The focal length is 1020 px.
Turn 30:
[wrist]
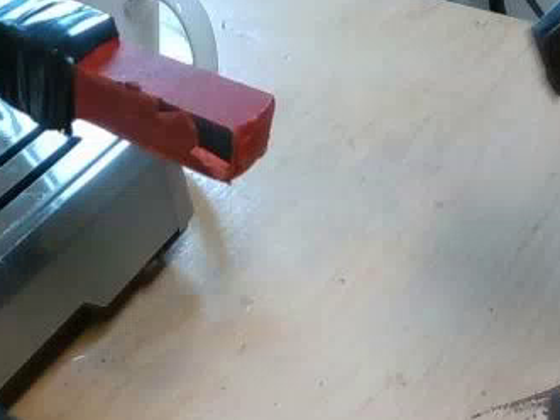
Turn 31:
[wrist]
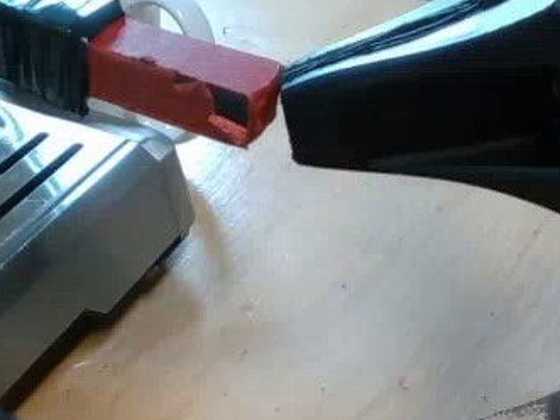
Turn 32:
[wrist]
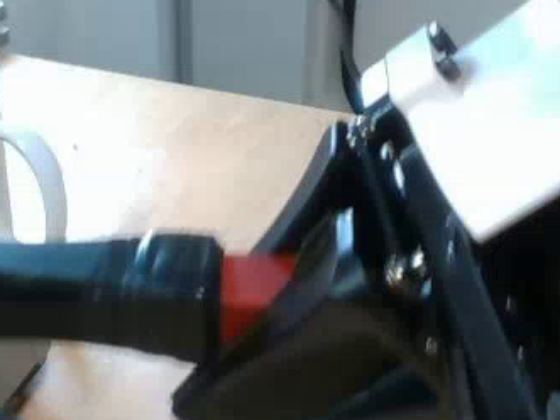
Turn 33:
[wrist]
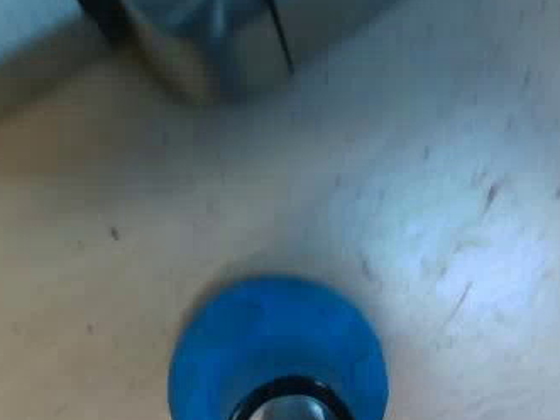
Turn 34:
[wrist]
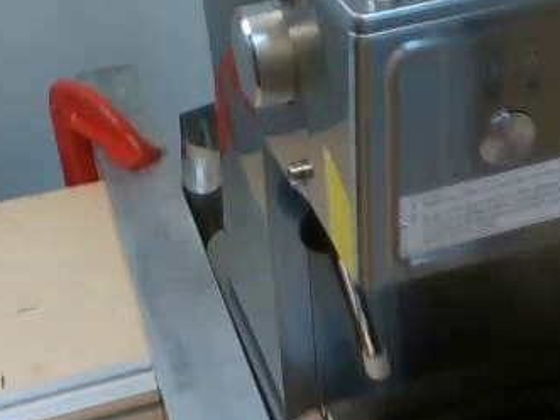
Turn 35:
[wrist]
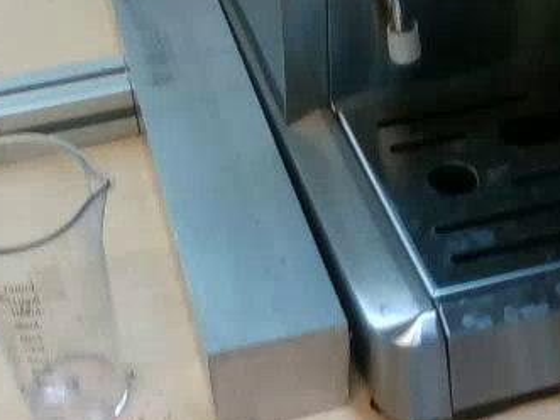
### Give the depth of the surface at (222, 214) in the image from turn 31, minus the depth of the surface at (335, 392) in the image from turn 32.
24.1 cm

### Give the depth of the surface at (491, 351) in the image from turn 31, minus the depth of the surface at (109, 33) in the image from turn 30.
14.5 cm

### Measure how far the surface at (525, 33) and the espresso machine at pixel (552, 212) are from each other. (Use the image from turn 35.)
9.7 cm

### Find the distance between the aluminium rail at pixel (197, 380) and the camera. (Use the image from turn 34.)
56.1 cm

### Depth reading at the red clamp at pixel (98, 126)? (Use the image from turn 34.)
75.6 cm

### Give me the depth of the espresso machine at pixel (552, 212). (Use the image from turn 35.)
38.5 cm

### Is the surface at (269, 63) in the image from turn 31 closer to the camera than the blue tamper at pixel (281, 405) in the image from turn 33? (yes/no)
No

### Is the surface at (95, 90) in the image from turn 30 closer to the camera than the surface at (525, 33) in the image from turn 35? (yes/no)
Yes

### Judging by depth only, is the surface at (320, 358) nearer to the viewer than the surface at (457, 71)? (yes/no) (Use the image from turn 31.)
No

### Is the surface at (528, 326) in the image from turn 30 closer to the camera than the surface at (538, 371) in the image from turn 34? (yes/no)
Yes

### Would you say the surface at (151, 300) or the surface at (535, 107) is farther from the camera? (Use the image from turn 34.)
The surface at (151, 300)

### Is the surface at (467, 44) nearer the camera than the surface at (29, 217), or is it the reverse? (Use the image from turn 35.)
The surface at (29, 217)

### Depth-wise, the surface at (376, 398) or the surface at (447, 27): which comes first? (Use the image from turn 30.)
The surface at (376, 398)

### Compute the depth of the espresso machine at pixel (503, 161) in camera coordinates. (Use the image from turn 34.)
32.6 cm

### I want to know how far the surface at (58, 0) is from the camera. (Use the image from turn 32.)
130.8 cm

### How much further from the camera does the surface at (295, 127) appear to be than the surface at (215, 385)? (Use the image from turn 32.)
42.4 cm

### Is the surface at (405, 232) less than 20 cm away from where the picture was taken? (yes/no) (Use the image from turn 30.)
No

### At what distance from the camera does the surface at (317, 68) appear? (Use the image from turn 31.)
24.0 cm

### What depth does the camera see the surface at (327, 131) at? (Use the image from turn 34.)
33.5 cm

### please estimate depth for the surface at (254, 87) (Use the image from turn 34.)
36.8 cm

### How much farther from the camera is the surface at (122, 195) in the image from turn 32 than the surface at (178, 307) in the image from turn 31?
16.4 cm

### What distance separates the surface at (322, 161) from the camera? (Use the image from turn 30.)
49.9 cm

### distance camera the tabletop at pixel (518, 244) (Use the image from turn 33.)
25.2 cm

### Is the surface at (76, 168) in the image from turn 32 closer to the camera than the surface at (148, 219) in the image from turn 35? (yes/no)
No

